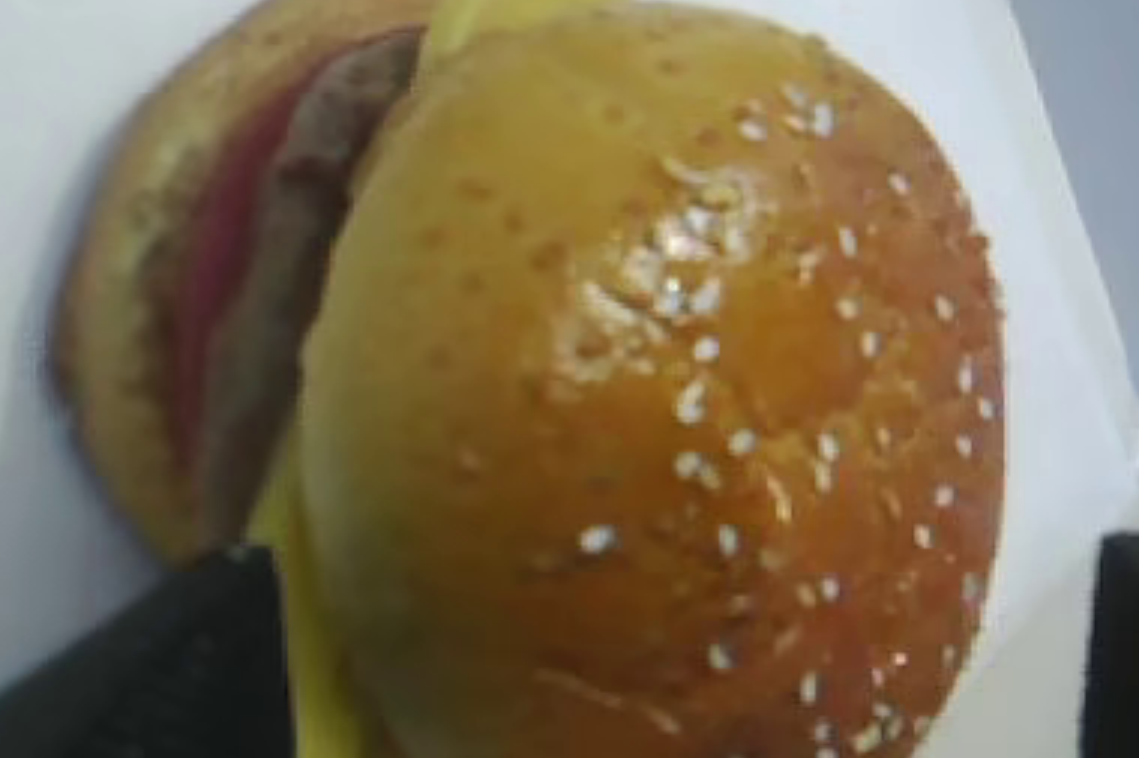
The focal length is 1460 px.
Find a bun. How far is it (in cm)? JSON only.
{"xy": [654, 399], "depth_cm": 11.5}
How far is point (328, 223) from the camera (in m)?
0.134
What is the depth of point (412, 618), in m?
0.118
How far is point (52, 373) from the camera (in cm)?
15.6
